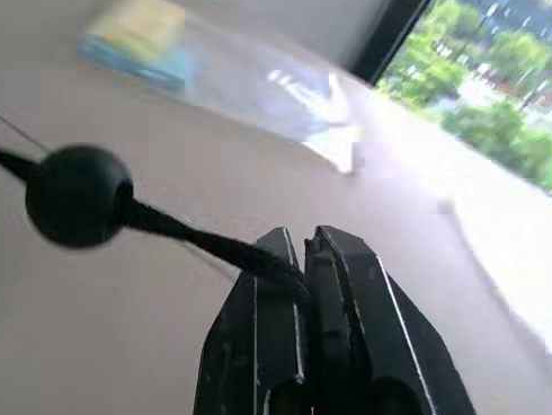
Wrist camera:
I want to know how far the spot at pixel (172, 64) is from the camera. In millimetres, please. Reply in plain English.
Answer: As far as I can tell, the spot at pixel (172, 64) is 339mm from the camera.
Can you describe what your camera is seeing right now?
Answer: My black gripper is holding a dark cord with a round black bead on it over a pale surface, with a clear plastic bag and a window showing greenery in the background.
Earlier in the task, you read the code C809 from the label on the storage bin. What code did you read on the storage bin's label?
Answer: The code on the storage bin's label was C809.
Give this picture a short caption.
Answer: Gripper holding a beaded black cord
What's the camera depth reading for the spot at pixel (175, 88) (millimetres)? Reply in plain English.
Answer: In this image, the depth of the spot at pixel (175, 88) is roughly 317mm.
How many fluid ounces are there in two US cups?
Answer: Two US cups hold 16 US fluid ounces.
Compare the depth of the spot at pixel (448, 220) and the round toggle seen at (77, 197); which is closer to the camera? Reply in plain English.
Answer: Between the spot at pixel (448, 220) and the round toggle seen at (77, 197), the one closer to the camera is the round toggle seen at (77, 197).
